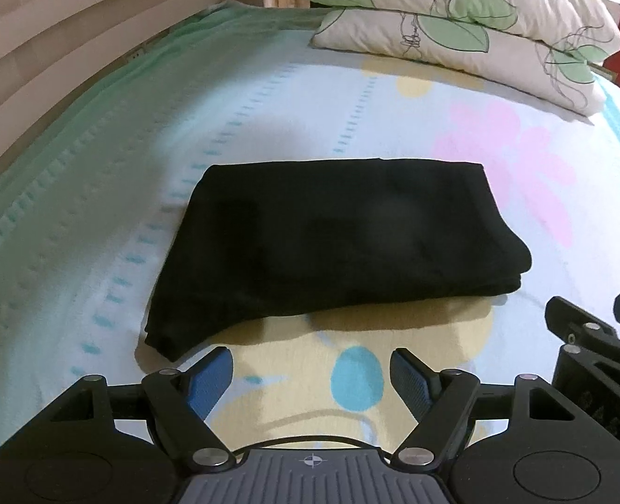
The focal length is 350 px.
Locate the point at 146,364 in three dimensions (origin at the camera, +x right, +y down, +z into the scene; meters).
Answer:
(-0.124, 0.083, 0.227)

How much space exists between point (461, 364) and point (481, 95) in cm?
49.1

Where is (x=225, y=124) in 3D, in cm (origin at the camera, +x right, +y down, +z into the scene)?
(-11.5, -17.5, 43.8)

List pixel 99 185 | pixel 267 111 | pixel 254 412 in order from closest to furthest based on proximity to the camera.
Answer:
pixel 254 412 < pixel 99 185 < pixel 267 111

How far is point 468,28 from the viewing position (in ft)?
1.59

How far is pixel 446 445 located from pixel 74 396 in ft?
0.31

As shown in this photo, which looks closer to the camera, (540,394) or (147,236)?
(540,394)

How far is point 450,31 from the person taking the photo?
1.636 ft

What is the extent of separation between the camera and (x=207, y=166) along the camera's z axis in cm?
37.7

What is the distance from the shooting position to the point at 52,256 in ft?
0.98

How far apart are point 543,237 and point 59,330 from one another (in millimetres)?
489

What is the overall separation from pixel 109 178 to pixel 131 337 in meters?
0.24

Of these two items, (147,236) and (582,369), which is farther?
(147,236)

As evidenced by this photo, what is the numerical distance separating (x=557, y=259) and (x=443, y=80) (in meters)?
0.40

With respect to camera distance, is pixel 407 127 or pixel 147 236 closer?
pixel 147 236

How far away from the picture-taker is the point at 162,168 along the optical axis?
0.38 m

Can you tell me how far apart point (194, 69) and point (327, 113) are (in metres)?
0.34

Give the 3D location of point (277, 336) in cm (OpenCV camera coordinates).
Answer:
(-2.4, 6.2, 24.6)

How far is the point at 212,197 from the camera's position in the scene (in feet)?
1.04

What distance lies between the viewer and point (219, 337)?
0.24 meters

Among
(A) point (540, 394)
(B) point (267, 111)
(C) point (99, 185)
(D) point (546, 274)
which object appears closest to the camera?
(A) point (540, 394)

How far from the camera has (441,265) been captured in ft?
0.84

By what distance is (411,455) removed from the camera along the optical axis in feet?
0.19
